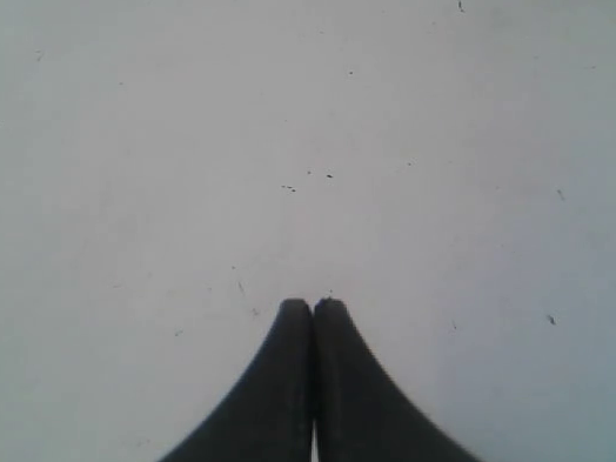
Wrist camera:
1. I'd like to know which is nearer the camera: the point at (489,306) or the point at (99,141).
The point at (489,306).
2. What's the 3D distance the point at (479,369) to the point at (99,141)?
259 millimetres.
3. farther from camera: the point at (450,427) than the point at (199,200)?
No.
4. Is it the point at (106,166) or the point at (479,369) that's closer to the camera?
The point at (479,369).
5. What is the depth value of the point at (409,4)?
437 millimetres.
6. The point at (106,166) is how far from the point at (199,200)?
70 millimetres.
